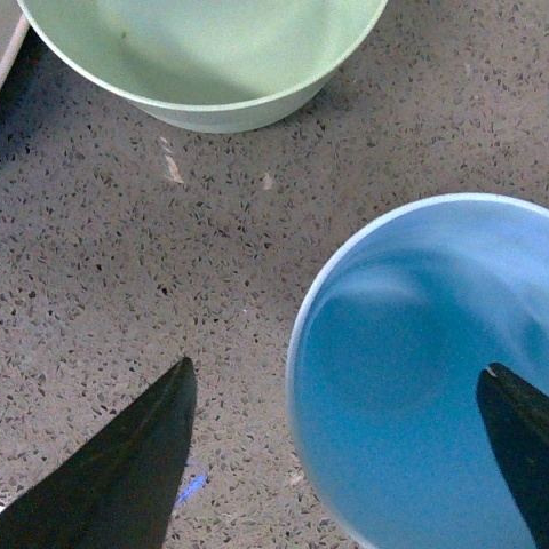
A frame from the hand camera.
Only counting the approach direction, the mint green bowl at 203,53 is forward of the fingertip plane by 12.1 cm.
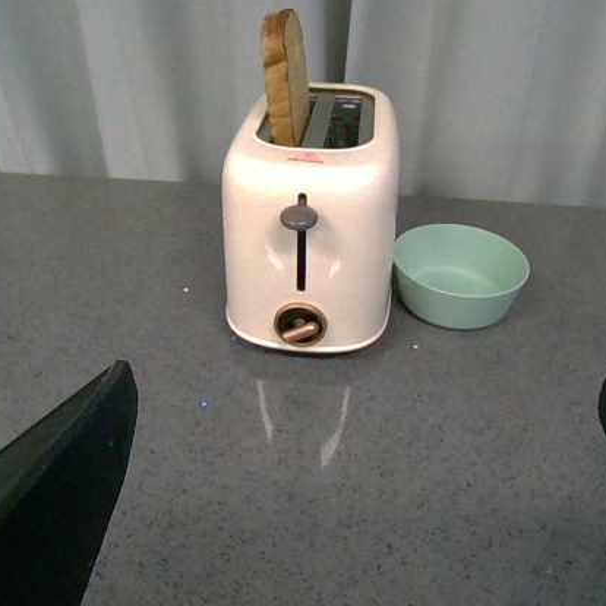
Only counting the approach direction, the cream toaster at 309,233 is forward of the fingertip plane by 27.2 cm.
